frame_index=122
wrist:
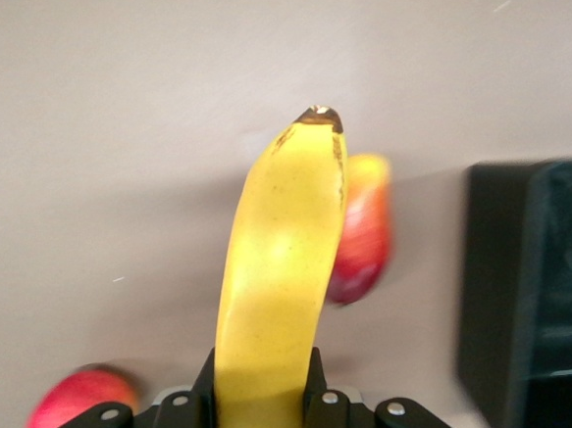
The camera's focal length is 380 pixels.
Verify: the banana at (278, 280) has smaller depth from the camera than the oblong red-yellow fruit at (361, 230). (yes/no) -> Yes
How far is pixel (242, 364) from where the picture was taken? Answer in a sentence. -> I'd estimate 4.7 inches.
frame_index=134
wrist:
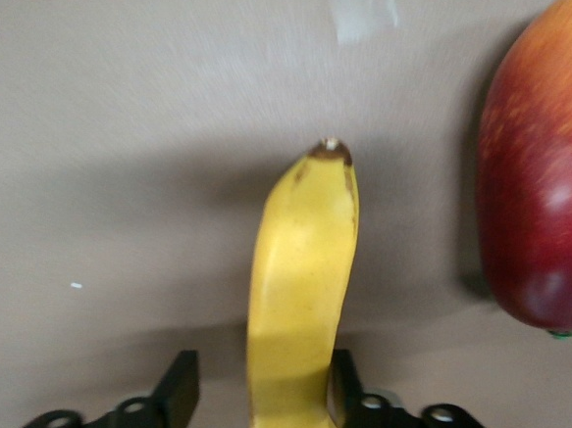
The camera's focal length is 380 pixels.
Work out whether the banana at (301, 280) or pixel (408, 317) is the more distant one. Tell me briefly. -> Pixel (408, 317), I'd say.
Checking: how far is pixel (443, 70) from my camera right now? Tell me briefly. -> Roughly 5.7 inches.
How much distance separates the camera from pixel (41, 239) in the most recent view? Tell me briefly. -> Maybe 6.0 inches.
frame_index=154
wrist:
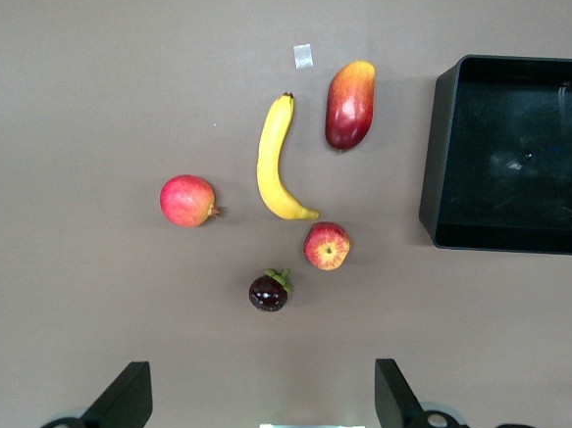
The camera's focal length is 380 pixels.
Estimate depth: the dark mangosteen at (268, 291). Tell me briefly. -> About 22.6 inches.
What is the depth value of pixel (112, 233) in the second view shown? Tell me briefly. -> About 6.1 inches.
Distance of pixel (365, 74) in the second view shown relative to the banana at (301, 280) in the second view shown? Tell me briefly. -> Just about 3.2 inches.
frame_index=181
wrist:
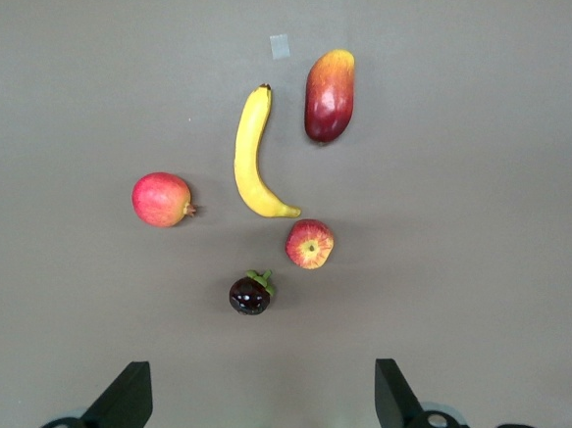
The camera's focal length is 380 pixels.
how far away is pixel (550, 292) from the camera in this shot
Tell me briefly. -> Looks like 23.3 inches.
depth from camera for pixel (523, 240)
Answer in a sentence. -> That's 22.7 inches.
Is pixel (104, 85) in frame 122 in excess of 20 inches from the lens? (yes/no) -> No
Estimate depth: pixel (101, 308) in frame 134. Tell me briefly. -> Close to 6.3 inches.
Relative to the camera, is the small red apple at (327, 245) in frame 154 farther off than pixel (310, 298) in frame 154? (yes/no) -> No
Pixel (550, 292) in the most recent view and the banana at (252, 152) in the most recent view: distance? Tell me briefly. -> Best guess: 20.3 inches.
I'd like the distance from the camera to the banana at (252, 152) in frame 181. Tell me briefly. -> 20.6 inches.
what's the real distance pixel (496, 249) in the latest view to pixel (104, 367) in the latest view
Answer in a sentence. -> That's roughly 26.3 inches.
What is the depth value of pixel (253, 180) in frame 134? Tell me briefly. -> 6.0 inches.
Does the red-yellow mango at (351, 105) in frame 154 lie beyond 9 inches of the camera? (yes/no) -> Yes
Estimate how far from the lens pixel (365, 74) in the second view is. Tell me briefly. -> Roughly 5.7 inches from the viewpoint.
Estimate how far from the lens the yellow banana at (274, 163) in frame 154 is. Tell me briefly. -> Roughly 21.7 inches from the viewpoint.
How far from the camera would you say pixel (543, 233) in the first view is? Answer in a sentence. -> It's about 13.7 inches away.
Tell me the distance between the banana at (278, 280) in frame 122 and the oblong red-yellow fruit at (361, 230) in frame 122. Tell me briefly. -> About 6.8 inches.
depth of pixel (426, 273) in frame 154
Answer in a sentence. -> It's about 24.1 inches away.
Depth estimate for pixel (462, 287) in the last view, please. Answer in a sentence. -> The depth is 23.4 inches.
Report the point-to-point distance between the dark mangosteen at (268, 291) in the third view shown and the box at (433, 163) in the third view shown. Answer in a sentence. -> My estimate is 11.9 inches.
